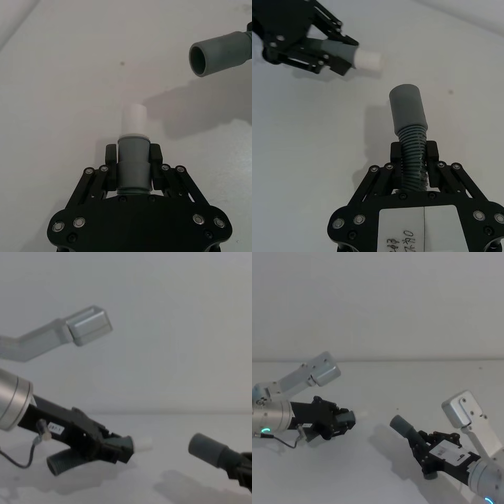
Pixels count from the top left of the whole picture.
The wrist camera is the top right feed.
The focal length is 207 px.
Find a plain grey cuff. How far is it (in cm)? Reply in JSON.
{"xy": [407, 108], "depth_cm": 17.3}
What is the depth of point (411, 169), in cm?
15.7
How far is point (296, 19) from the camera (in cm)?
18.2
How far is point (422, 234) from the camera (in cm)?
9.4
